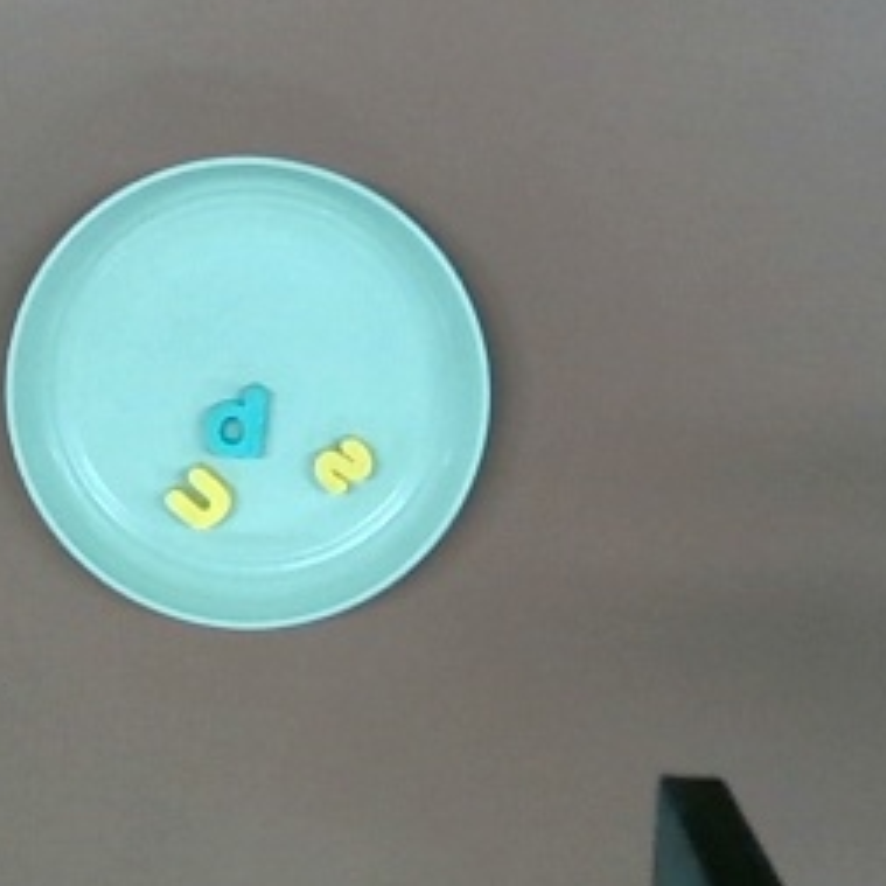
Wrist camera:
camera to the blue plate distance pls 57.0 cm.
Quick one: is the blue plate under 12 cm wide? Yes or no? No.
